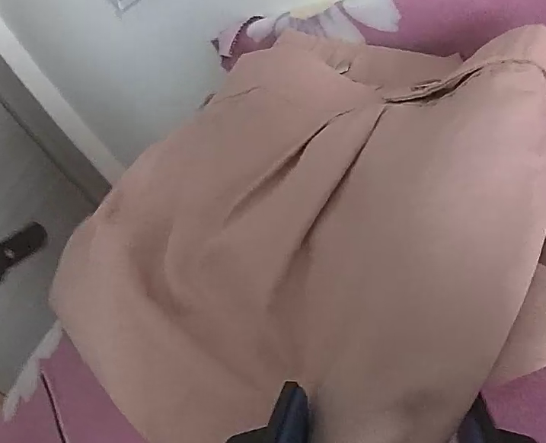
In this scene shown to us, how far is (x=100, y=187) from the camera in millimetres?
1220

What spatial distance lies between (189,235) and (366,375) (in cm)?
11.9

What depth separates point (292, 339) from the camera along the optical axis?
0.488 feet

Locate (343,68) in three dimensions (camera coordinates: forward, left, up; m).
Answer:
(0.276, -0.039, 0.095)

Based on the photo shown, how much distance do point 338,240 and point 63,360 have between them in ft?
0.81

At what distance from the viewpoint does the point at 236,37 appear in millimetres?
385

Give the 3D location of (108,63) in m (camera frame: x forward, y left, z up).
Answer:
(0.702, 0.277, 0.258)

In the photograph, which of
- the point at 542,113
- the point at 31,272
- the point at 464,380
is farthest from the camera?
the point at 31,272

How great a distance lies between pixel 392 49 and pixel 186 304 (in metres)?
0.20

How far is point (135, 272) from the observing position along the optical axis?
21.1 cm

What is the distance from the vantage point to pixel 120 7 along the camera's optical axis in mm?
525

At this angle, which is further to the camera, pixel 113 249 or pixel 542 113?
pixel 113 249

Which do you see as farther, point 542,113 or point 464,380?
point 542,113

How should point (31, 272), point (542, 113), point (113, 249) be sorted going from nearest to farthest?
1. point (542, 113)
2. point (113, 249)
3. point (31, 272)

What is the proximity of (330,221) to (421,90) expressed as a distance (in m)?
0.07

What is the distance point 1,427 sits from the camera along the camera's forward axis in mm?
308

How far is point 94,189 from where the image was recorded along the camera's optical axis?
1208mm

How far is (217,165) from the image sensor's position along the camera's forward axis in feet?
0.76

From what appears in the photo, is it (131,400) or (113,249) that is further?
(113,249)

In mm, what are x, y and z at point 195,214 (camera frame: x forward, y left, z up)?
(216, 36, 4)

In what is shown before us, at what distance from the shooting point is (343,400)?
0.369 feet

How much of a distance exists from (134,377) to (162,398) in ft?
0.06

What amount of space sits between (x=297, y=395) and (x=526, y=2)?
0.683ft
